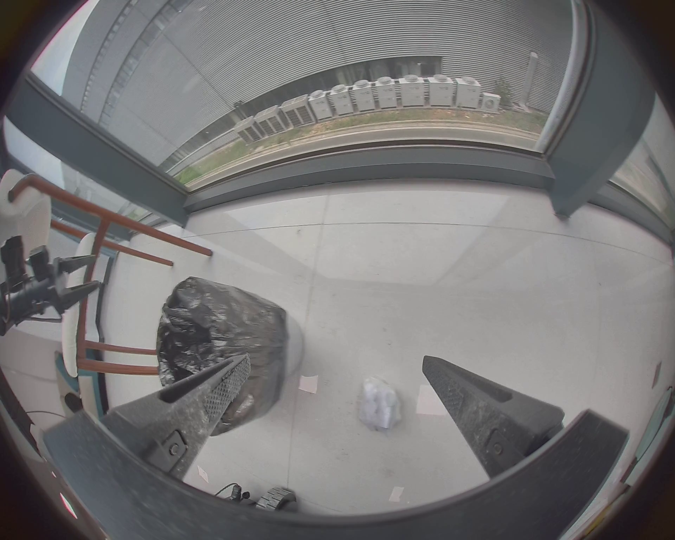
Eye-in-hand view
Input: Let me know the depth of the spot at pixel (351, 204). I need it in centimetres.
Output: 46.8 centimetres
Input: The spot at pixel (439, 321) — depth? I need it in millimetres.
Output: 334 millimetres
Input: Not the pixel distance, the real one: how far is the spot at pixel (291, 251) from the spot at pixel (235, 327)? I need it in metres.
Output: 0.297 metres
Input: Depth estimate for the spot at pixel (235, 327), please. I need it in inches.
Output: 8.8 inches
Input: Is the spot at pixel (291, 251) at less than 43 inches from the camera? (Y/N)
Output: Y
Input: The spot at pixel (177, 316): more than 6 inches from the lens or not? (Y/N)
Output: Y
